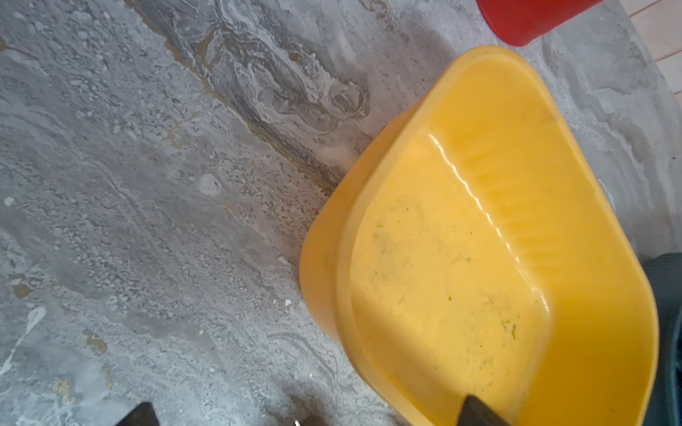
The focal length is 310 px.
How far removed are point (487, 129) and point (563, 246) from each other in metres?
0.104

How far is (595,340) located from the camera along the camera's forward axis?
24.6 centimetres

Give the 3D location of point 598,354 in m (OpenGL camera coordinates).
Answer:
(0.187, -0.098, -0.240)

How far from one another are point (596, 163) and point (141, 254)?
0.400 meters

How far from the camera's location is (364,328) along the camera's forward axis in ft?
0.592

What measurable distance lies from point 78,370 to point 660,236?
56.1cm

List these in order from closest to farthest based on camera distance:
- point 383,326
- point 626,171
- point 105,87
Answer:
1. point 105,87
2. point 383,326
3. point 626,171

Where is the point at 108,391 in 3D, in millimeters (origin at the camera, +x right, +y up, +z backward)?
(-100, -72, -115)

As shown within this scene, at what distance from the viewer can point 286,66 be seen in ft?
0.561

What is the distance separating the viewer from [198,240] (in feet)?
0.458

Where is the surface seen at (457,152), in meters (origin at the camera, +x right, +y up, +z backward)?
(0.077, 0.037, -0.221)

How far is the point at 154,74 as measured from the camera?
5.38 inches

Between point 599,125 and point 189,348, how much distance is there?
1.345 feet

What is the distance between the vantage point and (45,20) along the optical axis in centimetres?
11.7

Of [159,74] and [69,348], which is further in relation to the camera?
[159,74]

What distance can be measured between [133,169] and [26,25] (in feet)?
0.207

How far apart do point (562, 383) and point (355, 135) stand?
0.762 ft

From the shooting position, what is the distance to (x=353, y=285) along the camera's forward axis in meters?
0.179

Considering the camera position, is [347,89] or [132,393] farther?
[347,89]

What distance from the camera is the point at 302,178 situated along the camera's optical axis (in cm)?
17.1

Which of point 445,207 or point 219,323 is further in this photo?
point 445,207

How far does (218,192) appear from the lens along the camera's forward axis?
14.6 cm

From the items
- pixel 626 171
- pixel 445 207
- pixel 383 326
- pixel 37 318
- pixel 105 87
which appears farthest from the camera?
pixel 626 171
